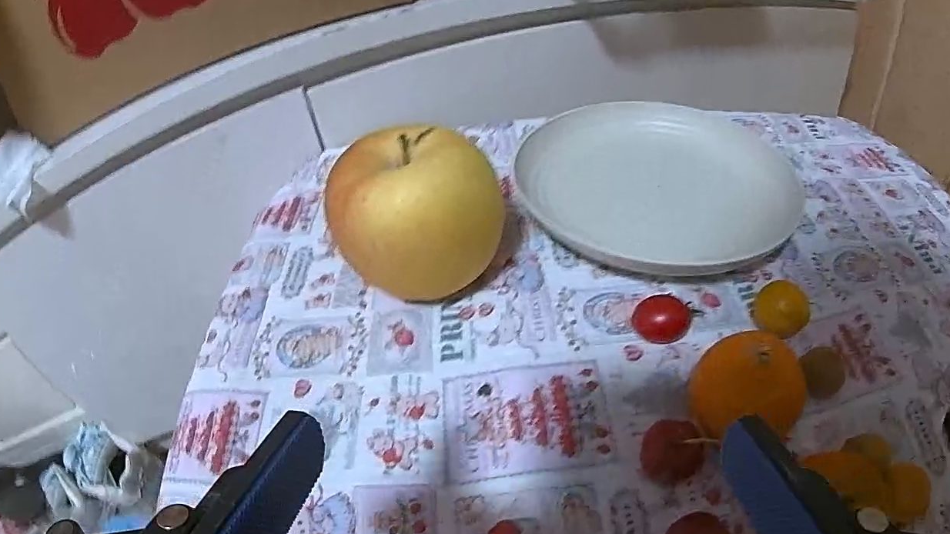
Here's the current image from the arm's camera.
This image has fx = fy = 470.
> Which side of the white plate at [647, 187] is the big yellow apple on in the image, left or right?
Left
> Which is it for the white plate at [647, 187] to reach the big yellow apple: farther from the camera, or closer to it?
Closer
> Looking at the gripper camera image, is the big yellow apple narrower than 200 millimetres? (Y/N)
Y
